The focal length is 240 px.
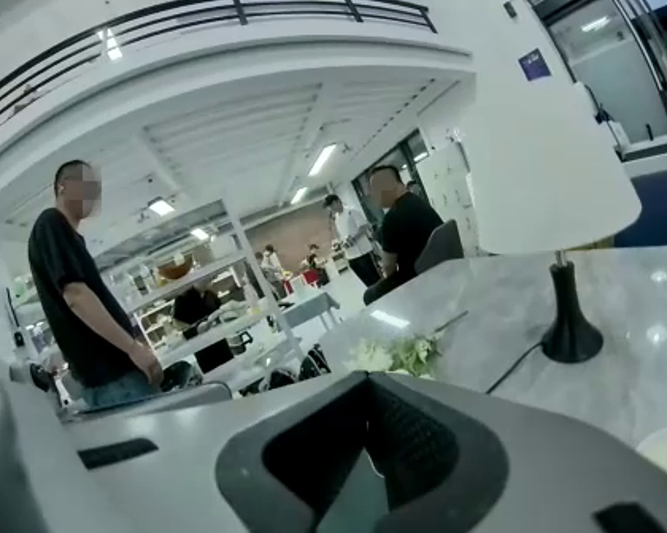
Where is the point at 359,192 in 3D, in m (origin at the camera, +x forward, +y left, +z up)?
(5.888, -0.645, 1.883)

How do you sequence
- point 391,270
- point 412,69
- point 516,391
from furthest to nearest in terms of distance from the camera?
point 412,69 > point 391,270 > point 516,391

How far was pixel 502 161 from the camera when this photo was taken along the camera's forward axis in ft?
0.66

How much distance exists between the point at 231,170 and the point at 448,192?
3.34 metres

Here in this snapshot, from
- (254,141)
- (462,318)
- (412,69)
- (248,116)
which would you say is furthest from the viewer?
(254,141)

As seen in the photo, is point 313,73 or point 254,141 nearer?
point 313,73

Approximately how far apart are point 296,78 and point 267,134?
4.593 feet

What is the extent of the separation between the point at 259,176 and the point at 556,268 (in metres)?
4.72

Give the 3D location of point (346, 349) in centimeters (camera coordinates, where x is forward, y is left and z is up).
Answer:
(60.9, -3.2, -21.8)

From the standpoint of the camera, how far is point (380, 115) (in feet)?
11.78

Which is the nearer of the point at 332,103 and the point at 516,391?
the point at 516,391

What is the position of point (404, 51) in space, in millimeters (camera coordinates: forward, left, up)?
(1911, -675, 2272)

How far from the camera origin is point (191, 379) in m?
1.62

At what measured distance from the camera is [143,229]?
1388 millimetres

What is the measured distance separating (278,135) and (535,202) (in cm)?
357.4

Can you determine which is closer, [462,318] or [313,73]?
[462,318]

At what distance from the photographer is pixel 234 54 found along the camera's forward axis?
1.43 meters

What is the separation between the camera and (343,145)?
363.4 centimetres

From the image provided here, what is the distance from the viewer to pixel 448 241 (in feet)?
4.27

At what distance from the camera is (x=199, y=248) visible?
1.56m

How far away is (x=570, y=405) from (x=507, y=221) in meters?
0.24

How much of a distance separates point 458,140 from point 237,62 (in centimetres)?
277.6

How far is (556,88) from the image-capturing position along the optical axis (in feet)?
0.45
